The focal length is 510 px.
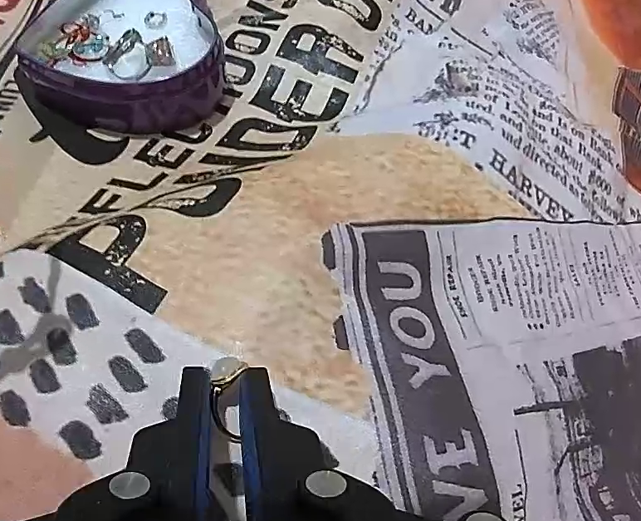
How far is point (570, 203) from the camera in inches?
8.18

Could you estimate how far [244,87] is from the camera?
239mm

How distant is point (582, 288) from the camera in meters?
0.192

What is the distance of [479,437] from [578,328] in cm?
7.7

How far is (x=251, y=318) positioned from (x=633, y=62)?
460mm

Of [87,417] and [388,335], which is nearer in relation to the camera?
[87,417]

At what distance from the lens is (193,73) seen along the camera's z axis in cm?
20.0

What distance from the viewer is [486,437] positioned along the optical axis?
13.4 cm

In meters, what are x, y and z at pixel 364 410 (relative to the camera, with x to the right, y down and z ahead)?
(0.012, 0.039, 0.130)

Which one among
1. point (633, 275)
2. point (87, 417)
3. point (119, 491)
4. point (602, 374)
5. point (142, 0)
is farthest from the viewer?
point (142, 0)

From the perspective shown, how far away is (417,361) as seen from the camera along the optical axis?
144 mm

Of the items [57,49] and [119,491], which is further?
[57,49]

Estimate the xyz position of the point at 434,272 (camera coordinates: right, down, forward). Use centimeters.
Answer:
(3.8, 0.4, 16.9)

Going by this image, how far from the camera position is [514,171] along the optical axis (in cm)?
20.2

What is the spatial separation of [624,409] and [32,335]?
0.679ft

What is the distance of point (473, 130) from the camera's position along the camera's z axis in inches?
7.94

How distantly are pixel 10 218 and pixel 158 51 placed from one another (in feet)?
0.320

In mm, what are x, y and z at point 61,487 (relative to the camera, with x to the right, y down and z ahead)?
(-59, 55, 102)

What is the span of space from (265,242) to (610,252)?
161mm

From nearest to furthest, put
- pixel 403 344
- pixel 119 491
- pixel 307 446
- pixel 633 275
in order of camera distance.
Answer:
pixel 119 491
pixel 307 446
pixel 403 344
pixel 633 275

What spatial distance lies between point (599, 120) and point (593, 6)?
0.776ft

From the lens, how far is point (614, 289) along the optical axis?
19.9cm

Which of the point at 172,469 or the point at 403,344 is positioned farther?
the point at 403,344
